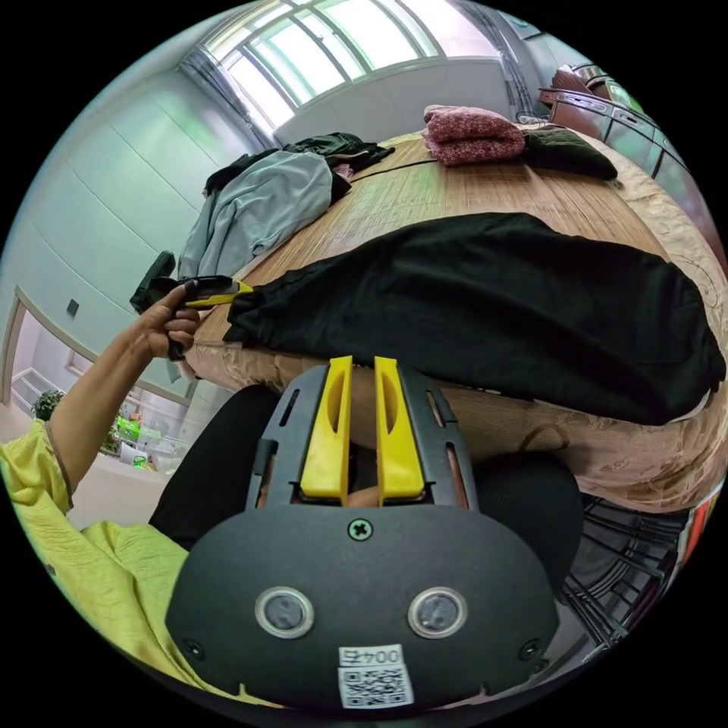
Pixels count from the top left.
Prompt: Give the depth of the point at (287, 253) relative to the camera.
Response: 0.637 m

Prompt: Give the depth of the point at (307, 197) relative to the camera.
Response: 0.644 m

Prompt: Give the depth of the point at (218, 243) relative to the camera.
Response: 0.693 m

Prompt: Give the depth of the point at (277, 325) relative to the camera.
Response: 0.417 m

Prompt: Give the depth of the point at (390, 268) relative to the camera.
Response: 0.339 m

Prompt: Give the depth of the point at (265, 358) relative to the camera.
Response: 0.410 m

